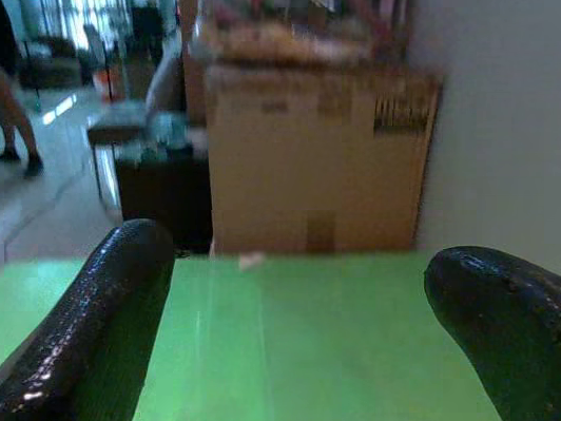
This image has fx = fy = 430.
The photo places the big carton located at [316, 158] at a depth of 60.8 cm.
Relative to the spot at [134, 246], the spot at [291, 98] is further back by 49.1 cm.
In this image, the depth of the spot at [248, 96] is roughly 57.0 cm.
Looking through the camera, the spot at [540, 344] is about 6.8 cm away.
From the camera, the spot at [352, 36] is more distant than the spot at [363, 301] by 14.3 cm.
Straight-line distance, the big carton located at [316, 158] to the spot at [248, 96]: 12.9 cm.
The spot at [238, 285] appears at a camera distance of 55.4 cm.
